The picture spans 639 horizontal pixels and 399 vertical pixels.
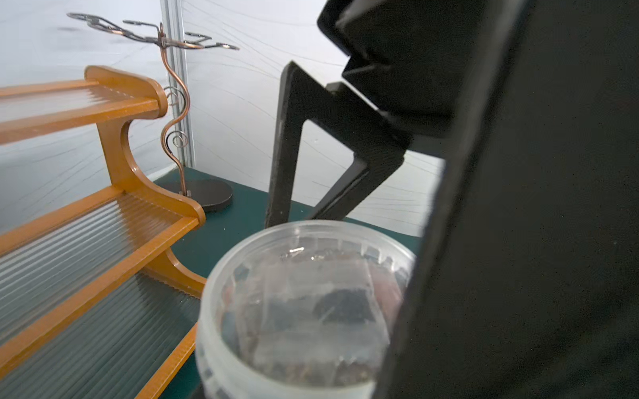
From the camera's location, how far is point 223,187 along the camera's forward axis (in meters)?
0.682

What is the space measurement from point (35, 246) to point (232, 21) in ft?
1.839

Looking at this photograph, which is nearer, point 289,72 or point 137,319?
point 289,72

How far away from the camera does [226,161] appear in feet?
2.582

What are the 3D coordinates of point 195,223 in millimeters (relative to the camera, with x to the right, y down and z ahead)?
(-160, 30, 346)

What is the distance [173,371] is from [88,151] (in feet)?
1.536

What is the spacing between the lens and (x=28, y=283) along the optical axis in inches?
9.80

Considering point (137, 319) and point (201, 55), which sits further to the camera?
point (201, 55)

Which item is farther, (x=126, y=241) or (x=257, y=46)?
(x=257, y=46)

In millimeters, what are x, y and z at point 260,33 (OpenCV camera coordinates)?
(-134, -353, 619)

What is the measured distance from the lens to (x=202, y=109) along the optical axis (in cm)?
74.2

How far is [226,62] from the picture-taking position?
66.9 centimetres

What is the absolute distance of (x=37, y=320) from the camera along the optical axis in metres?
0.221

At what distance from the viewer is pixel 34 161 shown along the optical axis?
0.466 m

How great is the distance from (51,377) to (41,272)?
0.146 m

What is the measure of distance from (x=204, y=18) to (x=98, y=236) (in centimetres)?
54.9

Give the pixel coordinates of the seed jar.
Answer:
(305, 305)

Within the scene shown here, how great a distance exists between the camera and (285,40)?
0.609m
